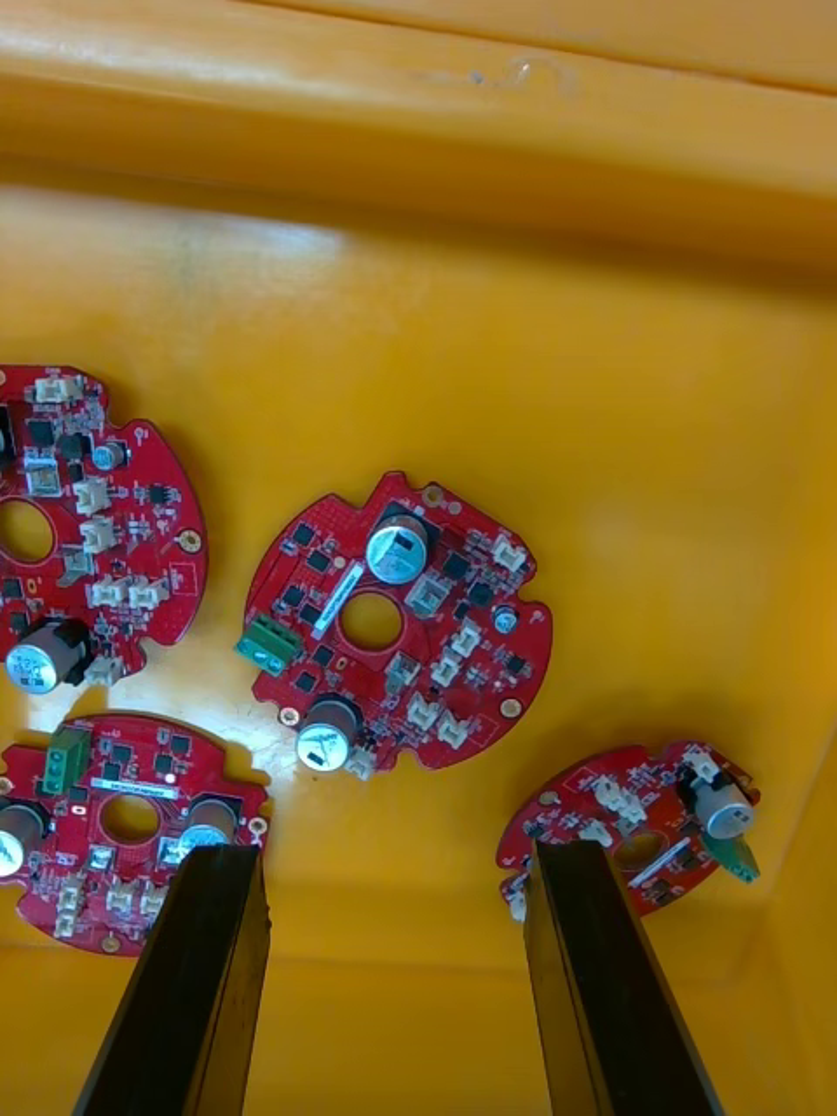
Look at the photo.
gripper aperture needed for the red boards near (398, 621)?
A) 0.124m
B) 0.088m
B)
